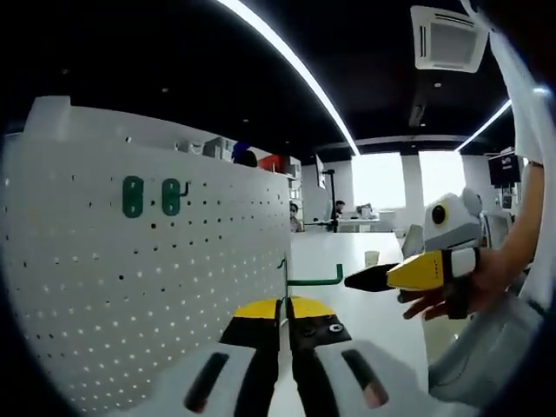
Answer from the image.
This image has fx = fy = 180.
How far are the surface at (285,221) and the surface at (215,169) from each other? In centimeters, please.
That's roughly 22.4 centimeters.

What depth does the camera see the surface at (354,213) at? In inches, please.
I'd say 149.8 inches.

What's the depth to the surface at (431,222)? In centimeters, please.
I'd estimate 16.8 centimeters.

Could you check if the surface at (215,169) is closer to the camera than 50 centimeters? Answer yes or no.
yes

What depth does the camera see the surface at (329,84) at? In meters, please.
It's 2.375 meters away.

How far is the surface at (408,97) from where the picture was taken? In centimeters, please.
The surface at (408,97) sits about 232.6 centimeters away.

